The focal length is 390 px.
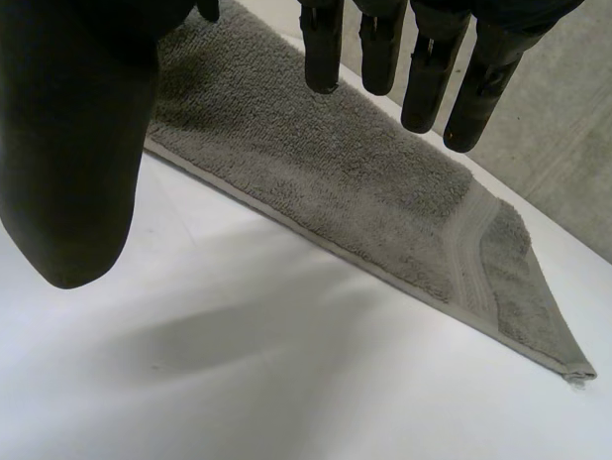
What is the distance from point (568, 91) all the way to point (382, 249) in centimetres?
45.1

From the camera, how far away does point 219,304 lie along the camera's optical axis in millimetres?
184

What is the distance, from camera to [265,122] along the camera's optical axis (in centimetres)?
28.2

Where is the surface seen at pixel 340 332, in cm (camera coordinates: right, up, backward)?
(1.8, -5.3, -20.4)

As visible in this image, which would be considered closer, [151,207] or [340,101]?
[151,207]

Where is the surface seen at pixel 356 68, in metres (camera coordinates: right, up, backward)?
(0.102, 0.327, -0.789)

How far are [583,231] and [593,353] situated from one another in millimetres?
292

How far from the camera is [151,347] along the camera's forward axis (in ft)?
0.508

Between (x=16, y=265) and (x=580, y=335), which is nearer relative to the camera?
(x=16, y=265)

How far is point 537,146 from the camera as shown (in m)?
0.567

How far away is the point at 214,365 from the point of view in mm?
160

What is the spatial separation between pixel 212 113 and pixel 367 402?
206 mm

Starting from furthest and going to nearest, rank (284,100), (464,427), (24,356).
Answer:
1. (284,100)
2. (464,427)
3. (24,356)

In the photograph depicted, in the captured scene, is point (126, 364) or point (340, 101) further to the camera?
point (340, 101)

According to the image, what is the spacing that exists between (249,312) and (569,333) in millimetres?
263

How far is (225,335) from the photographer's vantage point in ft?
0.568

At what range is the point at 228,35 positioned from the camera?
0.268 m

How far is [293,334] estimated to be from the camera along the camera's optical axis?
0.190m

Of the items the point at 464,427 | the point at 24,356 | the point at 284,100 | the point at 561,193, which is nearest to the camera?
the point at 24,356

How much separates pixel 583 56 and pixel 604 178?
6.57 inches

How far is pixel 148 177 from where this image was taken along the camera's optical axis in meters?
0.226

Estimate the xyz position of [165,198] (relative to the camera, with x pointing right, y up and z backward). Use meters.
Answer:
(-0.079, 0.018, -0.219)

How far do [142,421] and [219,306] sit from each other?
0.196 ft
